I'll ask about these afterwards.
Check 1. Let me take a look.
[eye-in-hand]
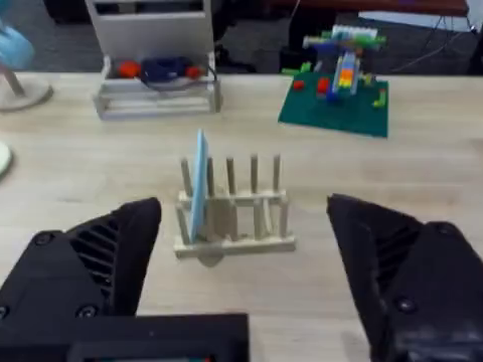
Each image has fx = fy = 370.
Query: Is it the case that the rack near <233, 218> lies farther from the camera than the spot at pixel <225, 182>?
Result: no
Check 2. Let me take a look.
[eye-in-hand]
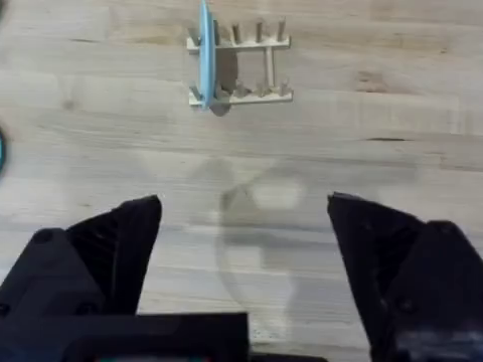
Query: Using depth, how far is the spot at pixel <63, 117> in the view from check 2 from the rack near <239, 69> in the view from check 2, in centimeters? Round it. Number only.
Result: 23
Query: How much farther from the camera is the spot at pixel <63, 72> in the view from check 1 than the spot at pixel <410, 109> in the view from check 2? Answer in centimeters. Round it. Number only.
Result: 206
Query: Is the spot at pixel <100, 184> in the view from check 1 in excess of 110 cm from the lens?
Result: no
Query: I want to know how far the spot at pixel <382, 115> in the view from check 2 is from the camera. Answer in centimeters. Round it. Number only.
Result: 46
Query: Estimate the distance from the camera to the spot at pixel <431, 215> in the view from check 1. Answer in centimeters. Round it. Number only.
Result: 43
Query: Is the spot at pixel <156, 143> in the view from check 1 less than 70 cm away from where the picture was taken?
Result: yes
